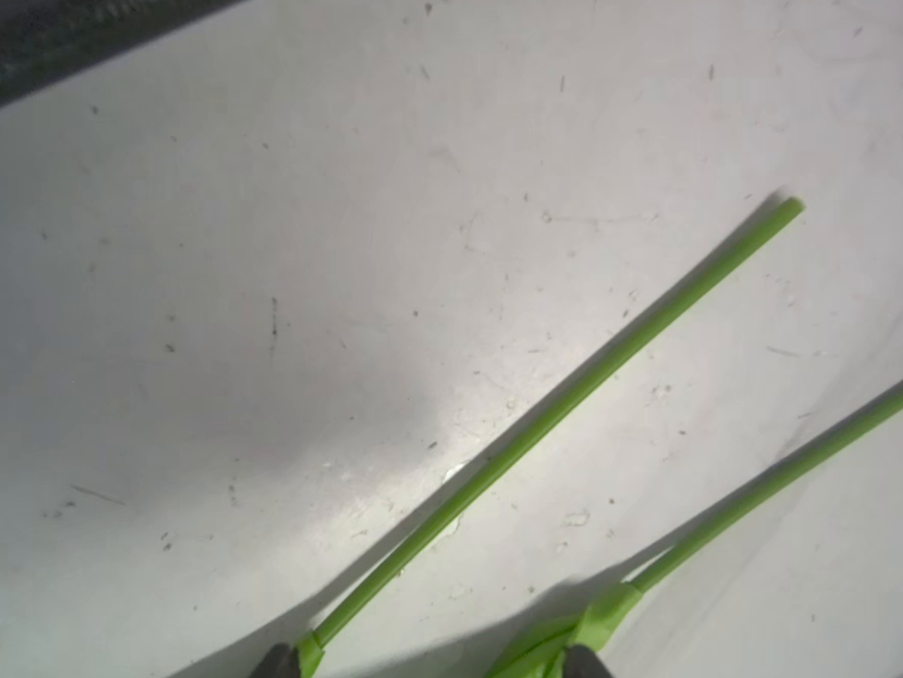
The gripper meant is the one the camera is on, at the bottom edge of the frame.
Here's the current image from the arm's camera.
How much farther forward along the approach axis is the stem at (736, 251) than the fingertips? Roughly is fine. Answer in a sentence.
Answer:
The forward distance from the fingertips along the approach axis to the stem at (736, 251) is 8 centimeters.
Lateral shift needed to align the end effector with the stem at (736, 251)? Roughly is fine. Answer in a sentence.
Answer:
With respect to the gripper tips, the lateral displacement of the stem at (736, 251) is 8 centimeters to the right.
